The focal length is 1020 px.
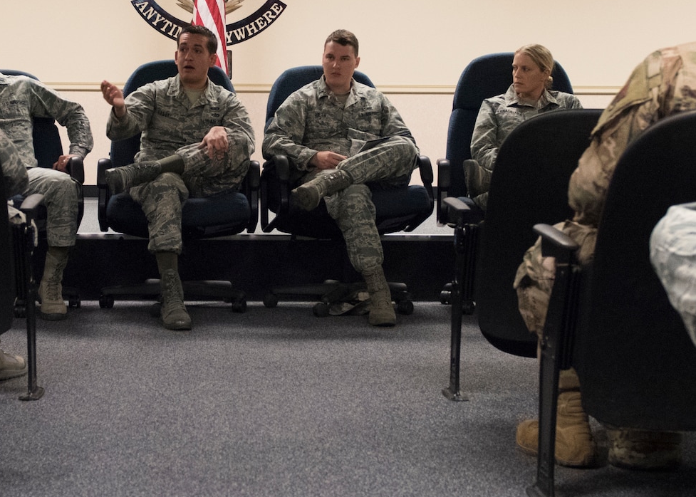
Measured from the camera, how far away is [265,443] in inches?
92.8

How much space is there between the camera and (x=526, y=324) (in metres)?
2.28

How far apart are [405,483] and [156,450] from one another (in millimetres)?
579

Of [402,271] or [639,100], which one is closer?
[639,100]

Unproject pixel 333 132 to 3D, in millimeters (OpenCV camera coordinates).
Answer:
(-64, -476, 4262)

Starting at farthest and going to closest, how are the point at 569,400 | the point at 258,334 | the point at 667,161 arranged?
1. the point at 258,334
2. the point at 569,400
3. the point at 667,161

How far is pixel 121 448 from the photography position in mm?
2290

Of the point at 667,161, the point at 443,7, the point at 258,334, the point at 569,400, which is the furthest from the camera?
the point at 443,7

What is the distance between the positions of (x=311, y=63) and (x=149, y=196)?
10.6 ft

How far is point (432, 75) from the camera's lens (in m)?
6.91

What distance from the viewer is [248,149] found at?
4.07 m

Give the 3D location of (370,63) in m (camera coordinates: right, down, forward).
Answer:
(0.13, -1.22, 6.83)

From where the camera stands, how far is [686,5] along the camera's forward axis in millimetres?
7158

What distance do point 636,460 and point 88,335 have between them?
193cm

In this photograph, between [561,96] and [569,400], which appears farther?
[561,96]

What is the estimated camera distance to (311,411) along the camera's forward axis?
263 centimetres

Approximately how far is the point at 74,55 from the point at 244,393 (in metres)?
4.36

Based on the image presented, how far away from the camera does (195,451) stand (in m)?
2.28

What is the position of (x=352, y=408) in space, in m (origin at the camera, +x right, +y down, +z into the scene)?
(0.01, 0.42, 2.66)

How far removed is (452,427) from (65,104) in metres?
2.37

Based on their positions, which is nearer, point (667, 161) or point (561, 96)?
point (667, 161)

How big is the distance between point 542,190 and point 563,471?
0.61 m

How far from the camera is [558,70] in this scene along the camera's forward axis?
4377 mm
